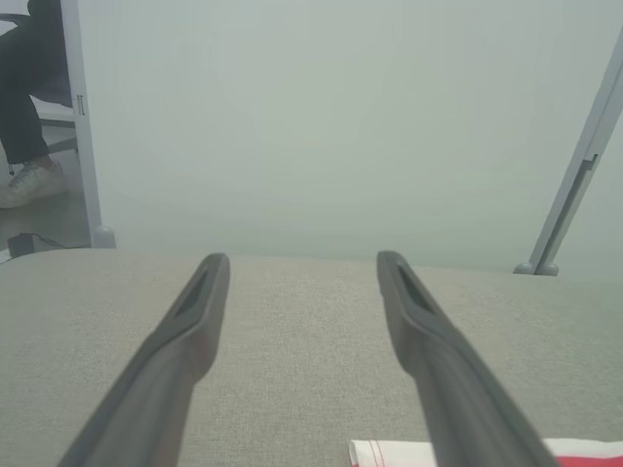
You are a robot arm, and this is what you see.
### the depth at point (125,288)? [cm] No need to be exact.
39 cm

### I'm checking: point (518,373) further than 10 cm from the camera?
Yes

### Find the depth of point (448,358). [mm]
70 mm

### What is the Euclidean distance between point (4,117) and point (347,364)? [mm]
1669 mm

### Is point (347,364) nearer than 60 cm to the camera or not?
Yes

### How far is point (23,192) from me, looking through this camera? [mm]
1472 mm

